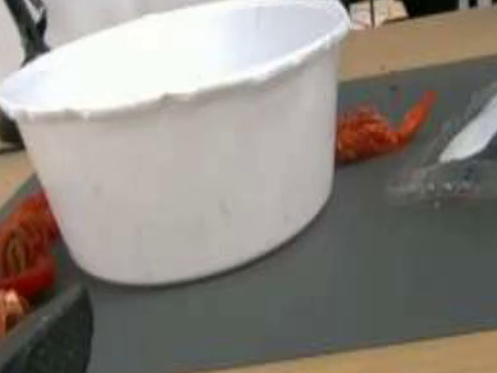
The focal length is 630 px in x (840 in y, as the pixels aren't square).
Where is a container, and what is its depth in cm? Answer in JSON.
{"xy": [178, 130], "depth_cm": 32.3}
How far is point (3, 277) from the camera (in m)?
0.39
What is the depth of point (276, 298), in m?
0.34
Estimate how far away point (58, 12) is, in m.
0.84
